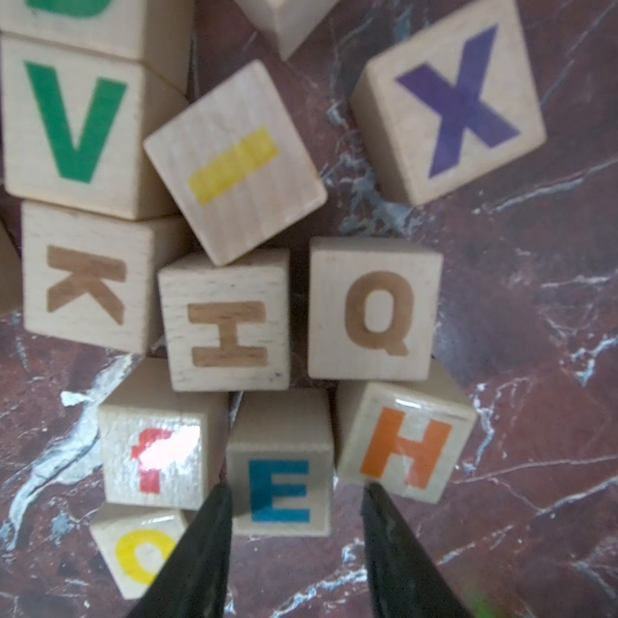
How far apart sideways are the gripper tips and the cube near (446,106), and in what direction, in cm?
3.0cm to the right
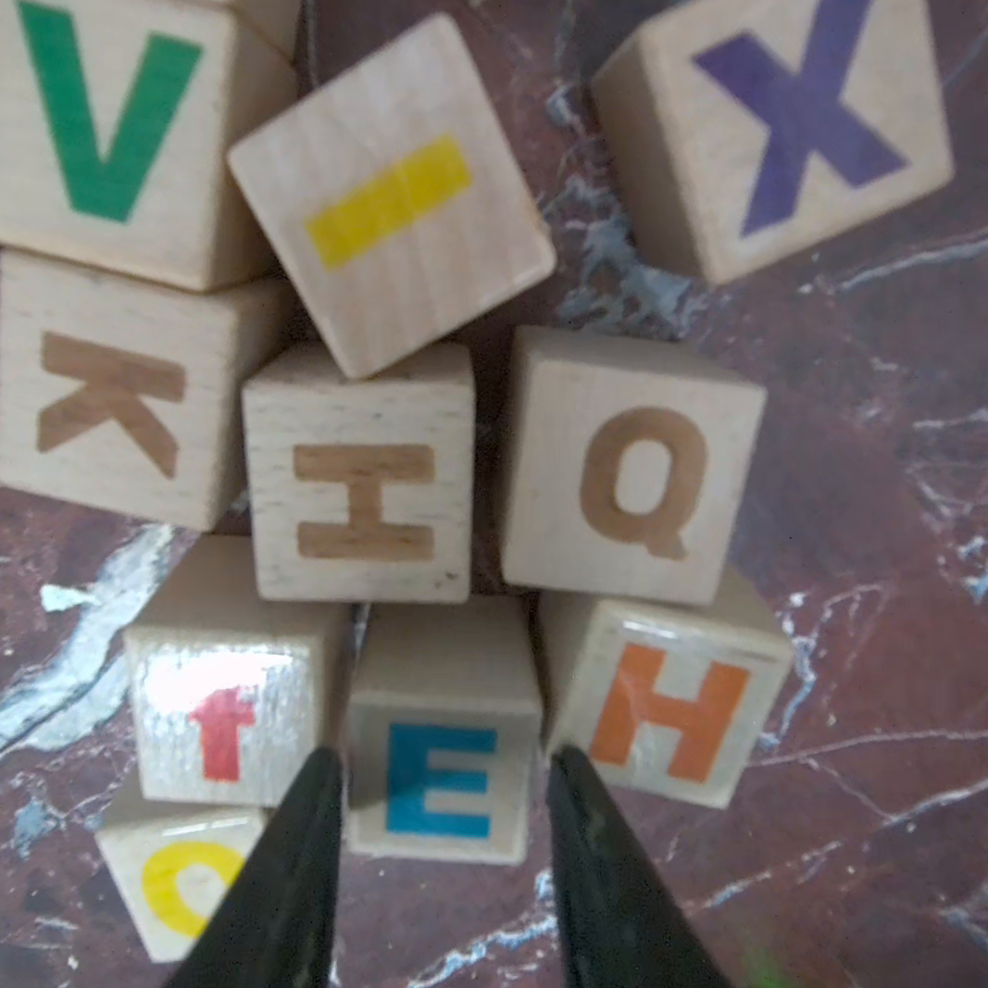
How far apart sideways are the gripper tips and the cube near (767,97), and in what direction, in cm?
3.6cm to the right
